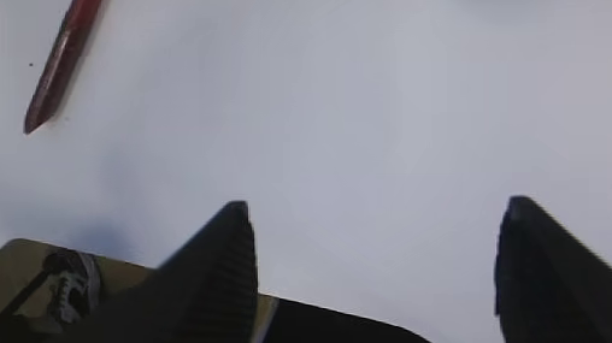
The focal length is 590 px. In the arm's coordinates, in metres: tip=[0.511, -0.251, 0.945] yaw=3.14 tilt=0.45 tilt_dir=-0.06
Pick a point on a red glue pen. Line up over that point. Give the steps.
Red glue pen: at (66, 51)
Spot straight below the gripper: (521, 26)
Error right in the picture ≈ -0.257 m
Error up in the picture ≈ -0.043 m
Picture right, in the arm's axes = (cos(yaw), sin(yaw)) = (cos(3.14), sin(3.14)) = (-1.000, 0.002)
Picture up, in the arm's axes = (-sin(yaw), cos(yaw)) = (-0.002, -1.000)
Move = error right × picture right + error up × picture up = -0.257 × (-1.000, 0.002) + (-0.043) × (-0.002, -1.000) = (0.257, 0.042) m
New position = tip + move = (0.511, -0.251) + (0.257, 0.042) = (0.768, -0.209) m
Distance to move = √(0.257² + 0.042²) = 0.260 m
Lined up before moving (within 0.02 m)? 0.260 ≥ 0.02, so no
